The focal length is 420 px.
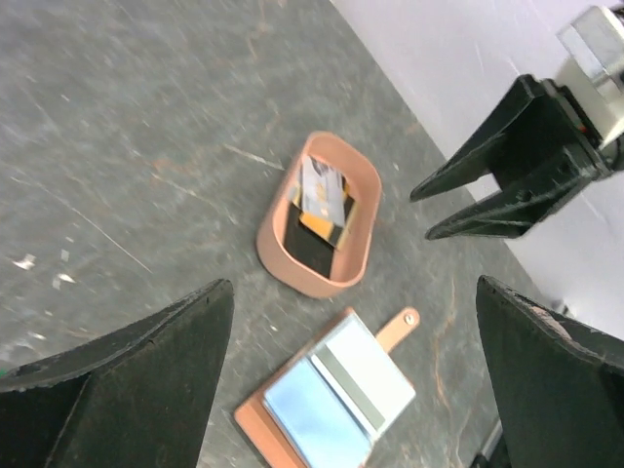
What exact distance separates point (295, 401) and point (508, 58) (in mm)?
597

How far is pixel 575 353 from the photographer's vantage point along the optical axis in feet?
0.251

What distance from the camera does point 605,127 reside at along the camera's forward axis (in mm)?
237

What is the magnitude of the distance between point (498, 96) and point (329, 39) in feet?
0.957

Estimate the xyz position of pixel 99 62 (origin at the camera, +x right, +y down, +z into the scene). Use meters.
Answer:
(-0.197, -0.160, 0.416)

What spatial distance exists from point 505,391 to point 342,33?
0.725 meters

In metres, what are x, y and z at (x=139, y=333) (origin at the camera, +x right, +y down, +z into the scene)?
(-0.038, 0.022, 0.099)

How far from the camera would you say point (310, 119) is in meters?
0.551

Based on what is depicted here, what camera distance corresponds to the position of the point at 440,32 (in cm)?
68.7

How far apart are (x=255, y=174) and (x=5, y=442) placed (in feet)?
1.321

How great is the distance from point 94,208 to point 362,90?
17.92 inches

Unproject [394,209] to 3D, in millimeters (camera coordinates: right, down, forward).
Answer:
(111, -33, 555)

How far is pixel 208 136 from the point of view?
0.442 m

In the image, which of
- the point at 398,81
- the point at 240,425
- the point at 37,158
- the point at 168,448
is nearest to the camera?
the point at 168,448

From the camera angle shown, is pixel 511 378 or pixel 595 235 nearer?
pixel 511 378

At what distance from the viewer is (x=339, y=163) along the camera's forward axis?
51.6cm

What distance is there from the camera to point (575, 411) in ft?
0.248

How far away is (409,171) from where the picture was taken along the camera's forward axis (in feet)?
2.040

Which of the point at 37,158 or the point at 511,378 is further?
the point at 37,158

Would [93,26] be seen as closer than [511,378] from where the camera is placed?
No

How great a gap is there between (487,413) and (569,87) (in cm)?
36.4

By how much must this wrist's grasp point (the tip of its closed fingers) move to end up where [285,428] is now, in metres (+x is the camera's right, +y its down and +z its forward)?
(-0.034, 0.125, 0.165)

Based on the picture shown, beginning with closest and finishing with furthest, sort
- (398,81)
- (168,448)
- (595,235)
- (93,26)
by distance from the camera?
(168,448) < (93,26) < (595,235) < (398,81)

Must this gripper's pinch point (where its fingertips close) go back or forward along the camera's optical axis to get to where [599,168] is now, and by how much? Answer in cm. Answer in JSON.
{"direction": "forward", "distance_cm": 9.2}

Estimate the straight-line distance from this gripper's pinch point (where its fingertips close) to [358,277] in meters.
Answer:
0.248

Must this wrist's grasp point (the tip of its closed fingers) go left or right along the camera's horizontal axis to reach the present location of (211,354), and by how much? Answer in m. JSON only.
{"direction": "left", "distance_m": 0.044}

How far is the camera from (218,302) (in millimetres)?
136
